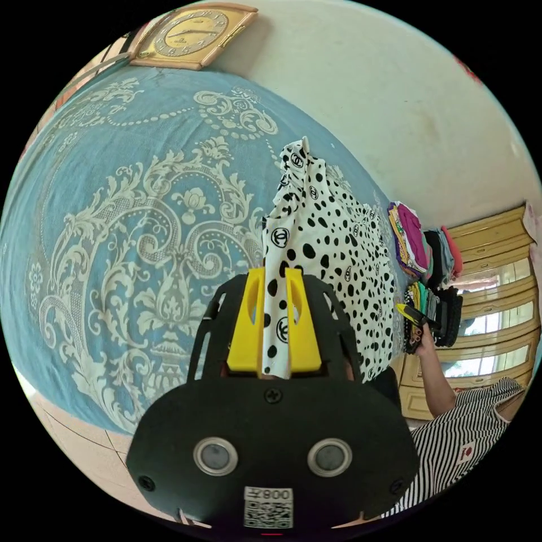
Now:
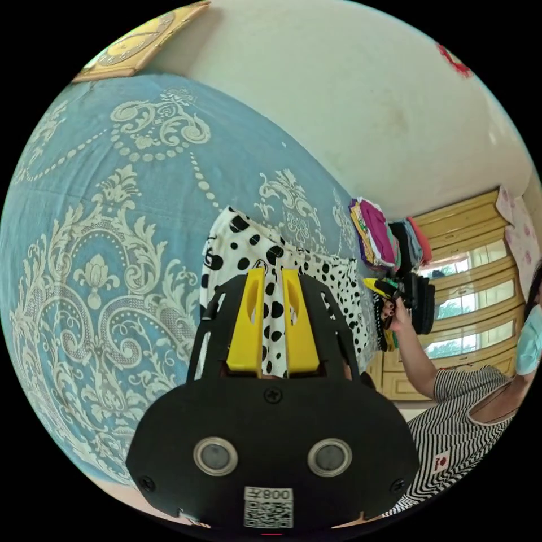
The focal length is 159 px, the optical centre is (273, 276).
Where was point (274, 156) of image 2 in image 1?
[326, 154]
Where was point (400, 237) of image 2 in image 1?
[433, 246]
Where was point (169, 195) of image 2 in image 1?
[254, 164]
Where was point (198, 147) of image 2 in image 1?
[270, 136]
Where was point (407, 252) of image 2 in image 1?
[440, 261]
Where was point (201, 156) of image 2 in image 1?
[273, 143]
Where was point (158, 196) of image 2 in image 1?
[246, 163]
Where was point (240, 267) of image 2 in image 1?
[308, 223]
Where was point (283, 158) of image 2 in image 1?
[333, 157]
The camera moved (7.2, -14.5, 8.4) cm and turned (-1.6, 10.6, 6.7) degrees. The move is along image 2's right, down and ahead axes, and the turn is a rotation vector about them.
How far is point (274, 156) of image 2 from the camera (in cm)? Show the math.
Same point in image 1: (326, 154)
Lens distortion: too large to triangulate
Estimated depth: about 60.1 cm
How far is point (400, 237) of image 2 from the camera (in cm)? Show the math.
Same point in image 1: (433, 246)
Lens distortion: too large to triangulate
Estimated depth: about 142.8 cm
